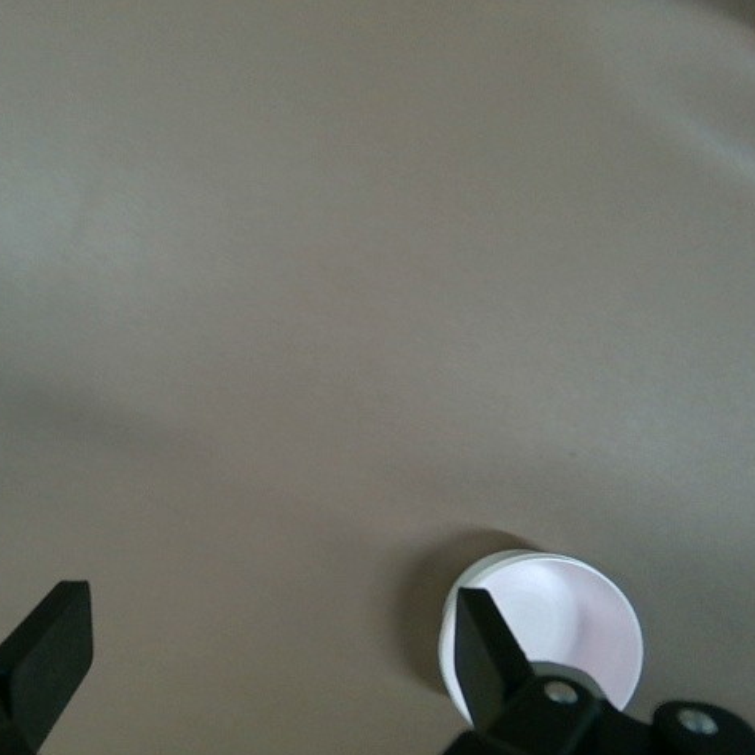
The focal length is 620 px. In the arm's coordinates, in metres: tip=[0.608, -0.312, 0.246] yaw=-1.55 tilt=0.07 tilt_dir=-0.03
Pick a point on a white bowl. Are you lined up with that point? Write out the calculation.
White bowl: at (569, 616)
Where the gripper would land: (297, 477)
Offset right in the image ≈ 0.171 m
Offset up in the image ≈ -0.090 m
Image right, in the arm's axes = (cos(yaw), sin(yaw)) = (cos(-1.55), sin(-1.55)) = (0.021, -1.000)
Image up, in the arm's axes = (-sin(yaw), cos(yaw)) = (1.000, 0.021)
Move = offset right × image right + offset up × image up = 0.171 × (0.021, -1.000) + (-0.090) × (1.000, 0.021) = (-0.086, -0.173) m
Goal = tip + move = (0.608, -0.312) + (-0.086, -0.173) = (0.522, -0.485) m
Distance to move = √((-0.086)² + (-0.173)²) = 0.193 m
Lined up (within 0.02 m)? 0.193 ≥ 0.02, so no
